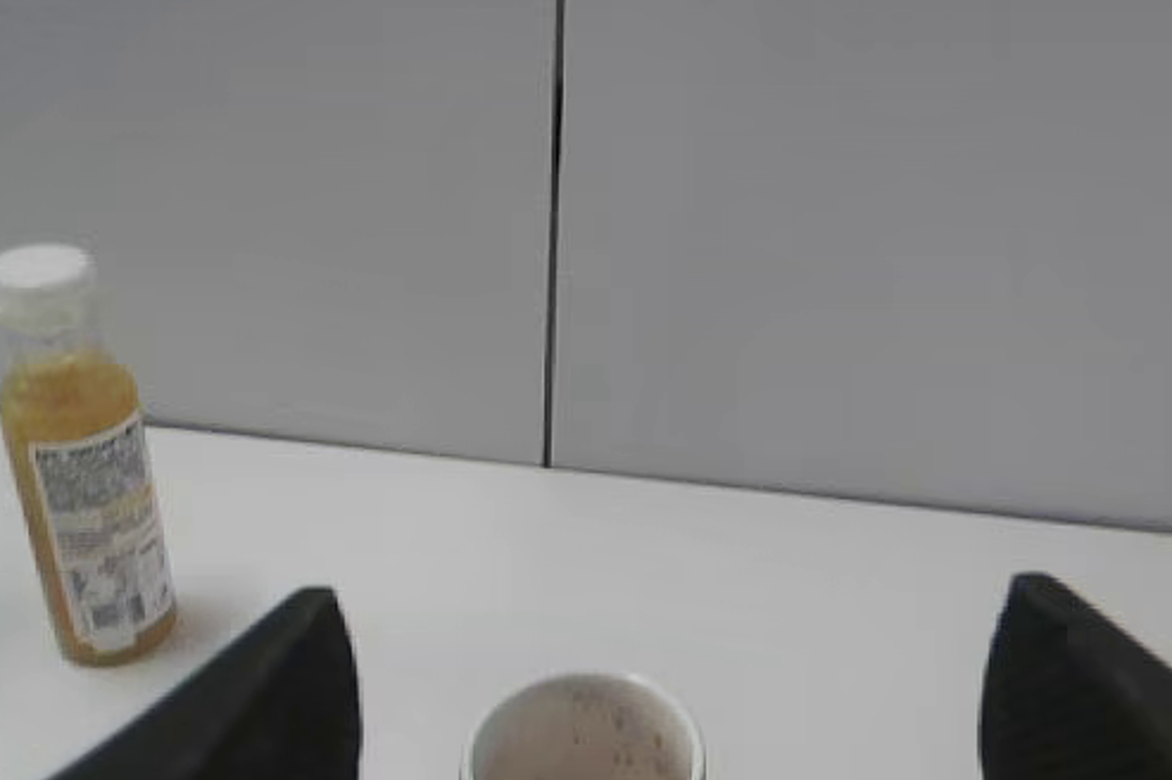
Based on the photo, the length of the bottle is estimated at 182 millimetres.
